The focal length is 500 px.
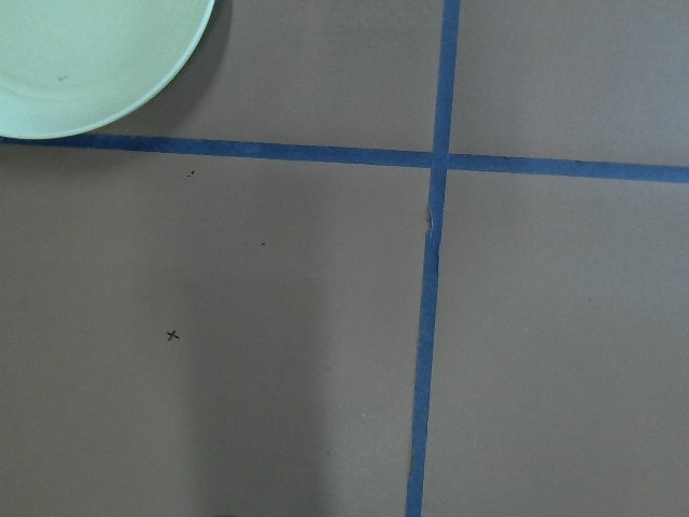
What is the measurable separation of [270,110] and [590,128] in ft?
0.667

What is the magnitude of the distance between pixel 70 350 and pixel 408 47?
299 millimetres

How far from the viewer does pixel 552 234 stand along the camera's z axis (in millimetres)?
318

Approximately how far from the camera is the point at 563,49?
0.312 meters

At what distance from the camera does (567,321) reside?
0.320 meters

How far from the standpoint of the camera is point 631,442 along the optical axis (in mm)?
322

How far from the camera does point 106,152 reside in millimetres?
327

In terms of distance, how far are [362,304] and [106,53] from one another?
0.231 meters

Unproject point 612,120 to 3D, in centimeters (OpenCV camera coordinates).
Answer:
(16.8, -8.6, 31.3)

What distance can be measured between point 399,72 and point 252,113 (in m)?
0.098

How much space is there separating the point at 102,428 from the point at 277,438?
119 mm

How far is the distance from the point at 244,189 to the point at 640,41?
266mm

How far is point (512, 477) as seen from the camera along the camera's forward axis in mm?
326

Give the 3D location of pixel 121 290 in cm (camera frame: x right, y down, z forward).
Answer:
(-14.9, 2.2, 33.1)

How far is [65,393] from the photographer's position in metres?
0.336

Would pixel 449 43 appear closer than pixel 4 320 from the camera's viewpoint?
Yes

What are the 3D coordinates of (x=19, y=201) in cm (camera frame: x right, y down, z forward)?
(-21.7, -3.7, 33.1)

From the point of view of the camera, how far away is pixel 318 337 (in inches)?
12.88

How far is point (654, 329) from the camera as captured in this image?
12.52 inches
